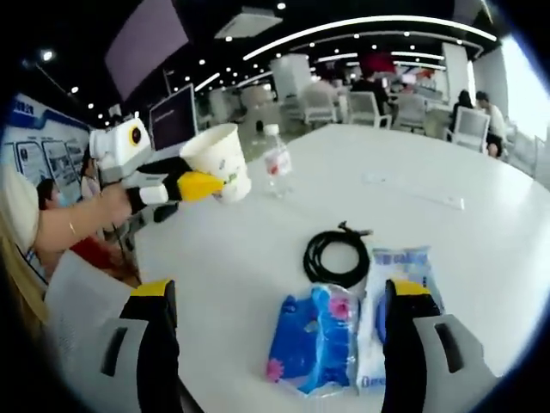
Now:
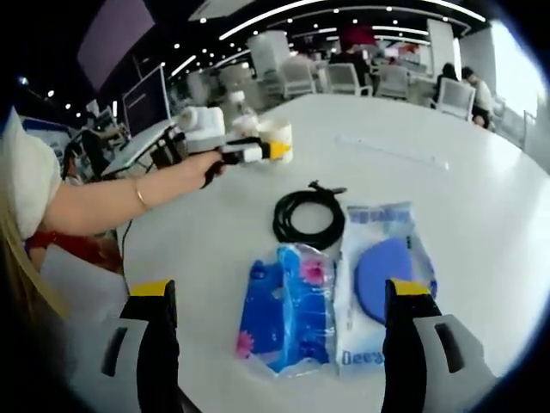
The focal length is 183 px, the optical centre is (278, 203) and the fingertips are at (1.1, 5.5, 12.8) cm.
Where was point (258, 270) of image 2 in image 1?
[290, 304]
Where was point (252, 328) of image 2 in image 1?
[282, 356]
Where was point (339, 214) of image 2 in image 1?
[364, 255]
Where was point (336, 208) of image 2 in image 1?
[362, 249]
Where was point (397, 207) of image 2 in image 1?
[417, 251]
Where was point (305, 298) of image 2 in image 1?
[332, 331]
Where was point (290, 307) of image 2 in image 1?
[321, 340]
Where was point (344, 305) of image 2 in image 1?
[366, 337]
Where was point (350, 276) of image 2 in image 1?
[372, 313]
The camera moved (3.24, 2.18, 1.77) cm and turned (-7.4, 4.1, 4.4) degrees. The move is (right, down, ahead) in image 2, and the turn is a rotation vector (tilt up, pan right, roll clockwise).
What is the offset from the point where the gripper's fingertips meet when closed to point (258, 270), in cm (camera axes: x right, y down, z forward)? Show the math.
In image 1: (290, 304)
Lens distortion: too large to triangulate
Depth by eye ~ 20.9 cm
Right of the camera ~ -2.5 cm
Down from the camera ~ 8.1 cm
From the fingertips = (right, down, depth) - fingertips = (-2.5, 8.1, 20.9) - (1.1, 5.5, 12.8) = (-3.6, 2.6, 8.1) cm
Between the fingers? no
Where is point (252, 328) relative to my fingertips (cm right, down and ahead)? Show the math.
In image 1: (282, 356)
Lens distortion: too large to triangulate
Depth by eye ~ 15.5 cm
Right of the camera ~ -2.7 cm
Down from the camera ~ 12.9 cm
From the fingertips = (right, down, depth) - fingertips = (-2.7, 12.9, 15.5) - (1.1, 5.5, 12.8) = (-3.8, 7.4, 2.7) cm
Between the fingers? no
